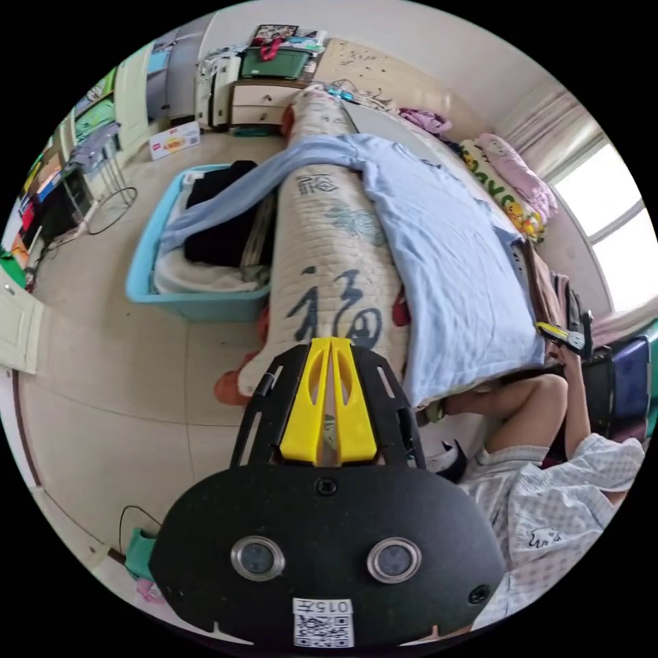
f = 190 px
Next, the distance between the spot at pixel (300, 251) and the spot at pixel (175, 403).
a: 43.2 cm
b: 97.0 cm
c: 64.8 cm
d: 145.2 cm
c
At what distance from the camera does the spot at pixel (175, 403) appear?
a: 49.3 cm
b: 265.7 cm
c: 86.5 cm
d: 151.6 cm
a
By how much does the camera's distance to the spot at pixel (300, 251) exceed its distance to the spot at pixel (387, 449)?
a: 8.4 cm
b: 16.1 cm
b
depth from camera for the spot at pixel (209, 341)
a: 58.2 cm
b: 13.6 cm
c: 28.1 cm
a
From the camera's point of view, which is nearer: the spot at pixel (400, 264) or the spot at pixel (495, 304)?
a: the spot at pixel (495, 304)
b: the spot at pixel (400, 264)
b
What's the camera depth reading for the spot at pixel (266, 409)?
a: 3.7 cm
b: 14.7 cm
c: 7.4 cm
c
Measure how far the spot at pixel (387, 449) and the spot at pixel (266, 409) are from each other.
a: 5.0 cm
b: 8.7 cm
a
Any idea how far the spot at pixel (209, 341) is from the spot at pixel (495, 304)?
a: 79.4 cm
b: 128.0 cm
a
